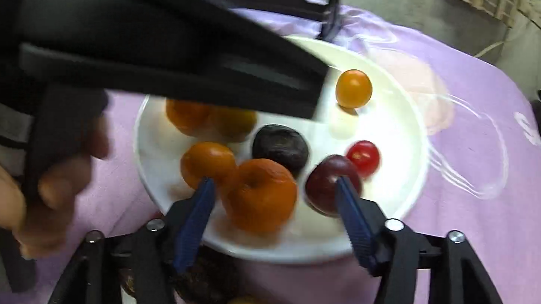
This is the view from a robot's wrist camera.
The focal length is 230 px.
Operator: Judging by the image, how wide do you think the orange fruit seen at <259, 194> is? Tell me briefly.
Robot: Around 4.3 cm, I'd say.
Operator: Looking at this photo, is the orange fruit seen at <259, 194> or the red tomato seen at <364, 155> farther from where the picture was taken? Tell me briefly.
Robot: The red tomato, by depth.
